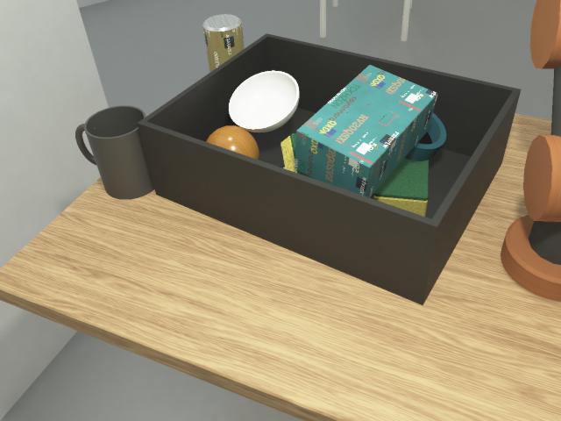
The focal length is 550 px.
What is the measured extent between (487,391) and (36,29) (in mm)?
1015

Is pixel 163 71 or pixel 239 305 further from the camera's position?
pixel 163 71

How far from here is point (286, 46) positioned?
877mm

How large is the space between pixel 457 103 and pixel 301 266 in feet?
1.070

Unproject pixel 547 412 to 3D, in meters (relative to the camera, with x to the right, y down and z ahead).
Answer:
(0.249, 0.188, 0.515)

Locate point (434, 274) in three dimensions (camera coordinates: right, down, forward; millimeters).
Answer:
(170, 70, 612)

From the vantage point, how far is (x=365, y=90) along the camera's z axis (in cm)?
67.7

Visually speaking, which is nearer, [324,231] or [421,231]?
[421,231]

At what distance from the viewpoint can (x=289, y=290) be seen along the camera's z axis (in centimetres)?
64.3

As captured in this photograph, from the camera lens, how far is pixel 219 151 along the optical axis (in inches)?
25.71

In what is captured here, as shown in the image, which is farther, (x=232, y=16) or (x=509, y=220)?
(x=232, y=16)

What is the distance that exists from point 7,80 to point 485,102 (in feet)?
2.795

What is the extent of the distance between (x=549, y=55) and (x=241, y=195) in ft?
1.201

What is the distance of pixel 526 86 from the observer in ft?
7.200

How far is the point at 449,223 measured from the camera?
588 mm

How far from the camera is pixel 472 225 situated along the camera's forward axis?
70.6 cm

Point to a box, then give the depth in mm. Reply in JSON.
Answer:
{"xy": [364, 131], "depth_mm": 629}

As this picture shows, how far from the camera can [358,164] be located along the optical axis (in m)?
0.600
